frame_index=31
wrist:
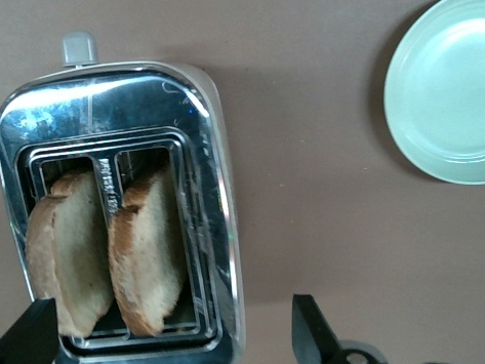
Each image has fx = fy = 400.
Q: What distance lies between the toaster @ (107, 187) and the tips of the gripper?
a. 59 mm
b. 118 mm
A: b
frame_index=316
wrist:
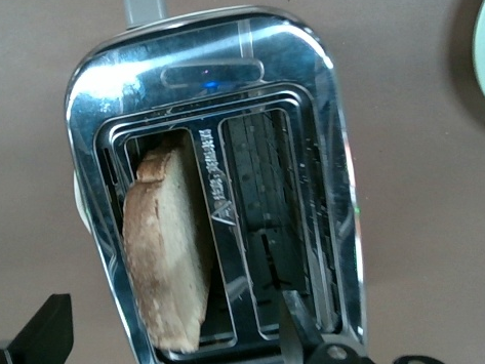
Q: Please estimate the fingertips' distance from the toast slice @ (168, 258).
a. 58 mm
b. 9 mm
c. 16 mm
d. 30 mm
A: d
